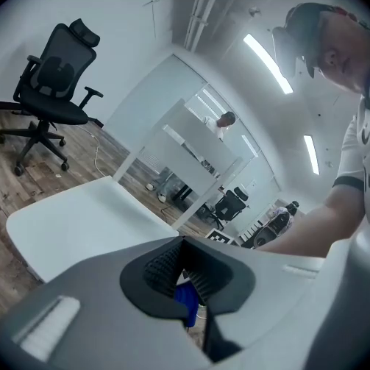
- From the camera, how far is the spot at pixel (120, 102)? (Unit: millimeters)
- 1853 millimeters or so.
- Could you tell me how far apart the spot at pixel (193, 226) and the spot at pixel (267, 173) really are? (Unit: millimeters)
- Straight line: 2943 millimeters.
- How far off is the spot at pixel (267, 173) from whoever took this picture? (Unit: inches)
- Close to 119.0 inches.
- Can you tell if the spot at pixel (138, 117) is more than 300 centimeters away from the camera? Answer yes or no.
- no
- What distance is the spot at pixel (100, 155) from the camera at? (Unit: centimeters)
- 123.1 centimeters, roughly.
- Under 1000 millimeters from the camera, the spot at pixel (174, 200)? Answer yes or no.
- no
